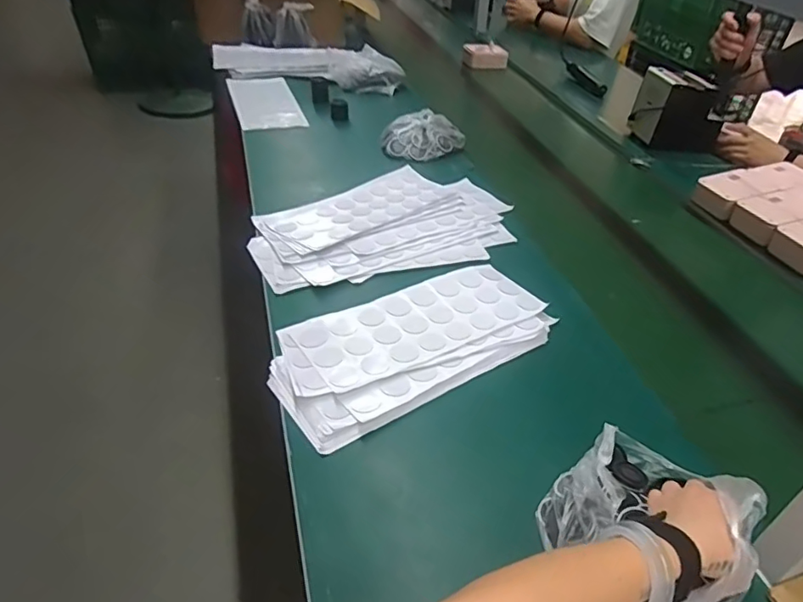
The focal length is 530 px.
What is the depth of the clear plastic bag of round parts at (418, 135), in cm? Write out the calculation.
Edge pixels: (383, 152), (459, 129)
Actual span ≈ 16.8 cm
Span in the image = √((459 − 383)² + (152 − 129)²) = 79 px
Distance = focal length × actual span / span in the image = 530 × 16.8 / 79 = 112.7 cm
